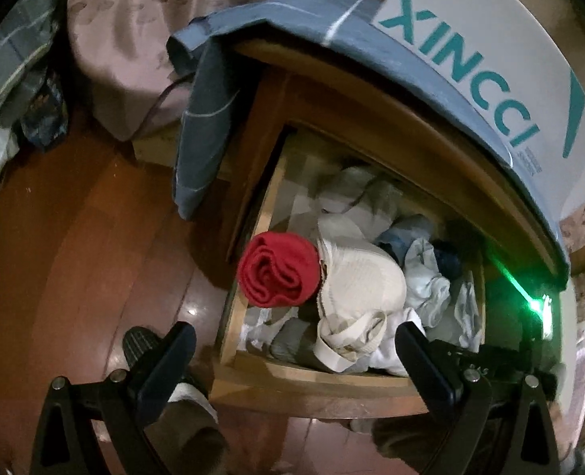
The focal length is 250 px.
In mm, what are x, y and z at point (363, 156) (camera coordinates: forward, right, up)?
(196, 60, 69)

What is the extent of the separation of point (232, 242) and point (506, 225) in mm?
405

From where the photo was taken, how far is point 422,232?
31.5 cm

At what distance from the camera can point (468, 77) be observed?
118 mm

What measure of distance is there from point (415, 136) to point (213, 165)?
190mm

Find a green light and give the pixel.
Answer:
(535,306)

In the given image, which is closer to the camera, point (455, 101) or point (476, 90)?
point (455, 101)

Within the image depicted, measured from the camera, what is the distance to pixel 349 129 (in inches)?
6.66

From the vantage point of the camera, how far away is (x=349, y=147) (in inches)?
7.45

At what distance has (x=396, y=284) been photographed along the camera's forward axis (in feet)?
0.783

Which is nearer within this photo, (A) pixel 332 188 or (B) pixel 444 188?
(B) pixel 444 188

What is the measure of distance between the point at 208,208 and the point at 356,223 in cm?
37.6

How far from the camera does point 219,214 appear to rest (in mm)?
555

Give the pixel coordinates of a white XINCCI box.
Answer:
(499, 89)

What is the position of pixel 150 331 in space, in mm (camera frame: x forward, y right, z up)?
(395, -274, -177)

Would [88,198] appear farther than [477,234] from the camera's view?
Yes

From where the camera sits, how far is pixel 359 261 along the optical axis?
0.773ft

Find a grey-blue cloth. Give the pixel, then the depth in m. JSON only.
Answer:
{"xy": [202, 133], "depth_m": 0.171}

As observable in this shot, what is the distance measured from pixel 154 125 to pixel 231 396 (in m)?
0.473

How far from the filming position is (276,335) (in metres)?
0.242

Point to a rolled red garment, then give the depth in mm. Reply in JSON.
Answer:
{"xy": [279, 270], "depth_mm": 160}
